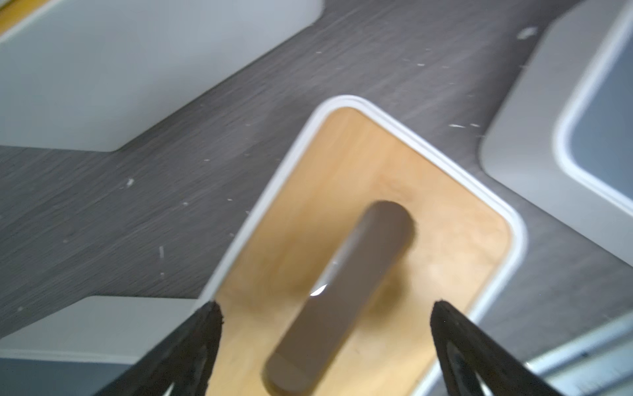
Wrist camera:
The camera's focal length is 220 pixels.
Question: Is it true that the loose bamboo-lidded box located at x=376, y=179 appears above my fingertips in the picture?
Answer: Yep.

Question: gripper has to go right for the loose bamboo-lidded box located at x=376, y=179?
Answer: Yep.

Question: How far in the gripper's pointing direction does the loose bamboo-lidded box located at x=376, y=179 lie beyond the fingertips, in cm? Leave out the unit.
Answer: 3.5

